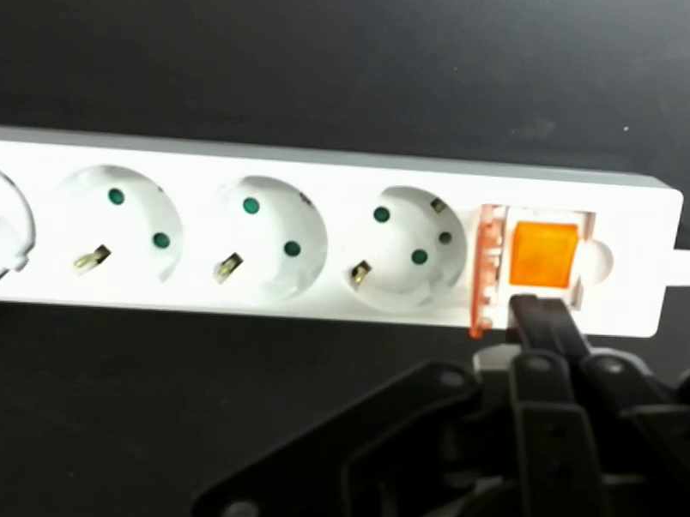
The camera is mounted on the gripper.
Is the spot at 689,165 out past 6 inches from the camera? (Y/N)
Y
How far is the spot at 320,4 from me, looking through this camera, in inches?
It's roughly 8.3 inches from the lens.
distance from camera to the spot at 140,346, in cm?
It's roughly 24.9 centimeters from the lens.
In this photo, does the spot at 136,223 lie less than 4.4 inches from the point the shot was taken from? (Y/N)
N
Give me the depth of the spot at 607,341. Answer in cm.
It's about 23.5 centimeters away.
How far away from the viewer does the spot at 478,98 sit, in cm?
About 21.5 centimeters from the camera.
